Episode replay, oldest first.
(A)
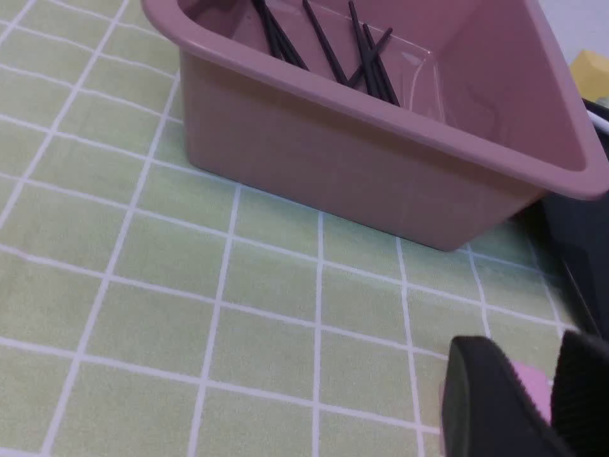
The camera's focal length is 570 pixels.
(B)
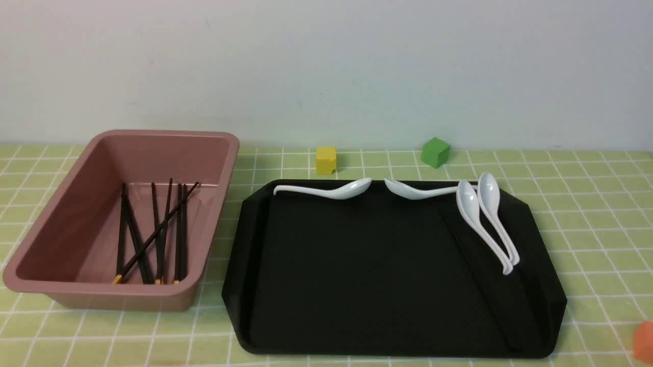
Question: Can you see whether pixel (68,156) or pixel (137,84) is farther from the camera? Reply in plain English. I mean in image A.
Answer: Pixel (137,84) is the more distant one.

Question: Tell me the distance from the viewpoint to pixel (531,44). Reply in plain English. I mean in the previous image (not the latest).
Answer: Maybe 36.2 centimetres.

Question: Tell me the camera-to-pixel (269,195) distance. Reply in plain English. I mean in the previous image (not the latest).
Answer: Depth: 31.0 centimetres.

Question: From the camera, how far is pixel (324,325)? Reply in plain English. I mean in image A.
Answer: 26.6 centimetres from the camera.

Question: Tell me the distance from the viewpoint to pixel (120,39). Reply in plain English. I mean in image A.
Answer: 35.4 centimetres.

